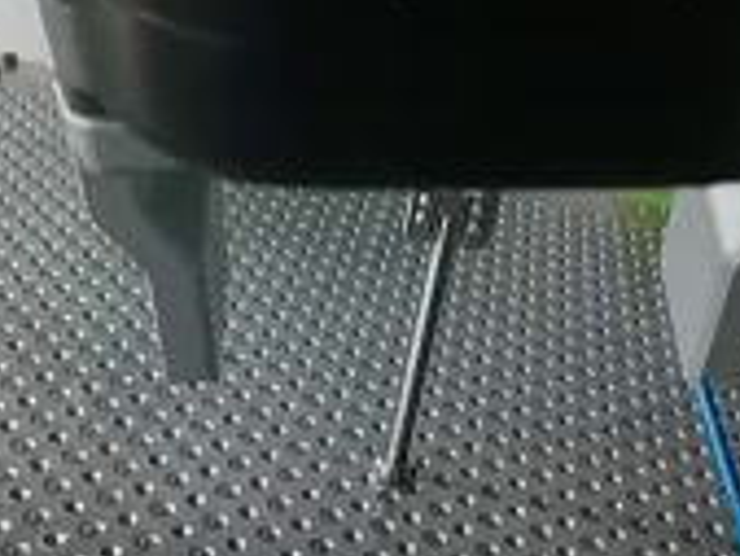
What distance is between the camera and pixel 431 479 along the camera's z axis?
1.736 feet

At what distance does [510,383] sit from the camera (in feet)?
2.015

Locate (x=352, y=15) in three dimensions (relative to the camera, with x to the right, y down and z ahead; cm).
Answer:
(-0.1, -1.8, 9.2)

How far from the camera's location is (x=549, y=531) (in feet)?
1.684

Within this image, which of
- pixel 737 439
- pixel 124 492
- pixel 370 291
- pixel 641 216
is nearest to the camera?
pixel 124 492

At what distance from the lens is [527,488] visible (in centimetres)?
53.7

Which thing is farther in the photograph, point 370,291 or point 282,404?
point 370,291

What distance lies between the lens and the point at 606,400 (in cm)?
61.6

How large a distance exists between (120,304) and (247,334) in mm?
61

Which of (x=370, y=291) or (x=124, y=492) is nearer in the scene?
(x=124, y=492)

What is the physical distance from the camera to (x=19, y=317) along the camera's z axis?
59.0 cm

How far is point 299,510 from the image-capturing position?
0.495m

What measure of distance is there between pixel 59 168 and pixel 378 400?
0.891ft

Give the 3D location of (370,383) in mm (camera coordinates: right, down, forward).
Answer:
(0, 47, 591)

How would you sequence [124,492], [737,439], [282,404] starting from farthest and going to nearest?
[737,439] > [282,404] > [124,492]

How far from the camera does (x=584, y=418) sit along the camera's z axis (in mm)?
599

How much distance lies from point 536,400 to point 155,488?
193 millimetres

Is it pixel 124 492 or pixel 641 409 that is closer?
pixel 124 492

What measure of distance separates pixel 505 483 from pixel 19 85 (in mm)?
476

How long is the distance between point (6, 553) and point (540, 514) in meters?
0.204

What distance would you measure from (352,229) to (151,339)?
0.184 m

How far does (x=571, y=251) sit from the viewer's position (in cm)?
76.8

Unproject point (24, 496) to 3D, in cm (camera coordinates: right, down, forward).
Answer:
(-12.4, 7.9, 47.5)
